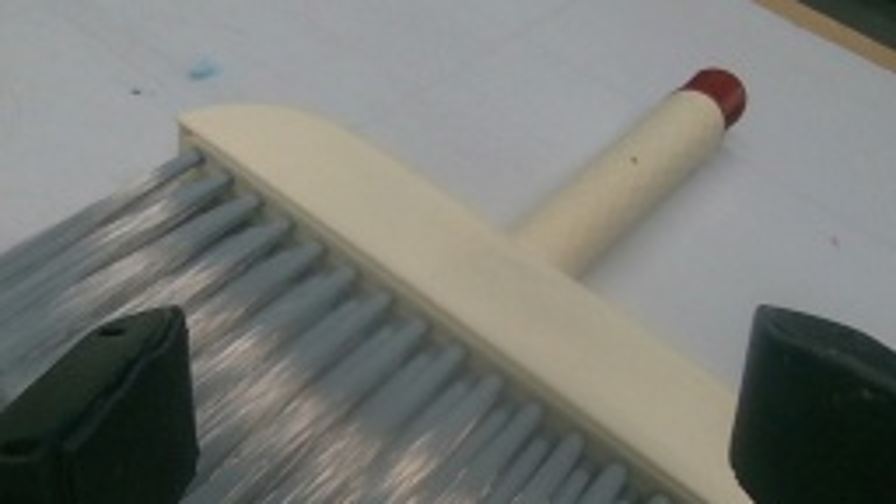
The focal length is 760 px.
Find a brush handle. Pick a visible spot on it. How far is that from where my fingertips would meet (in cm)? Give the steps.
Where the fingertips would meet: at (464, 373), depth ≈ 11.2 cm
Brush handle: at (635, 173), depth ≈ 21.9 cm
Forward = object depth - fingertip depth = 21.9 - 11.2 = 10.7 cm
Right of the fingertips ≈ 5.8 cm
Down from the fingertips ≈ -5.1 cm
Distance = sqrt(forward^2 + right^2 + down^2) = sqrt(10.7^2 + 5.8^2 + (-5.1)^2) = 13.2 cm
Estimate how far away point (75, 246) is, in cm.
15.7
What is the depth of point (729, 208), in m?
0.247
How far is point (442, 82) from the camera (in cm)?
25.5
